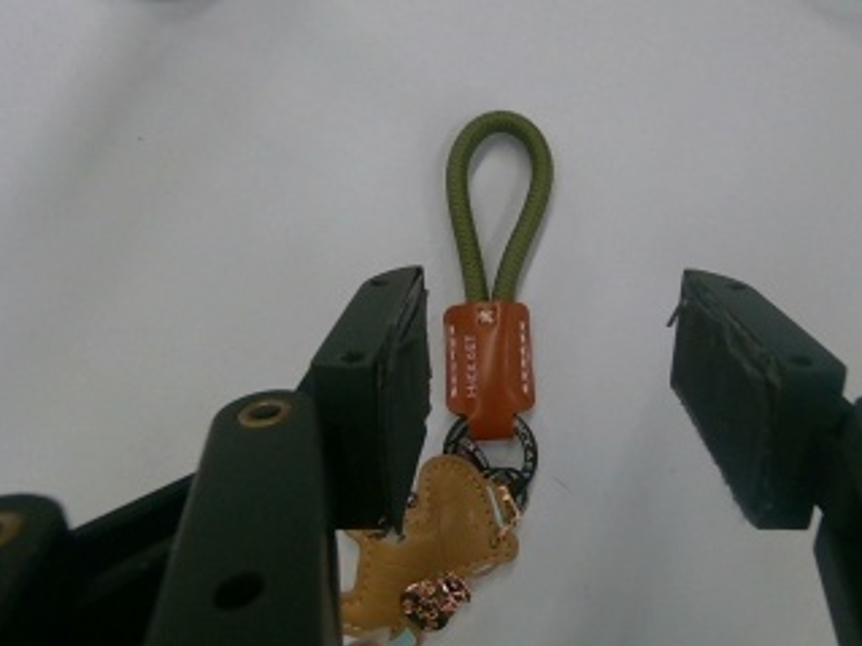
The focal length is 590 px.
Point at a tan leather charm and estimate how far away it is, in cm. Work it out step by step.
Pixel: (458, 539)
Edges: (355, 584), (505, 487)
Size in the image = sqrt((505 - 355)^2 + (584 - 487)^2) = 179 px
Real size ≈ 4.9 cm
Depth = focal length * real size / size in the image = 590 * 4.9 / 179 = 16.2 cm
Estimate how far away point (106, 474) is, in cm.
16.5
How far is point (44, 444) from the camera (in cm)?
16.5
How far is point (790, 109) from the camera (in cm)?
21.1
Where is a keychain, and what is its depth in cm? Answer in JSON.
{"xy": [409, 593], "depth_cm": 15.9}
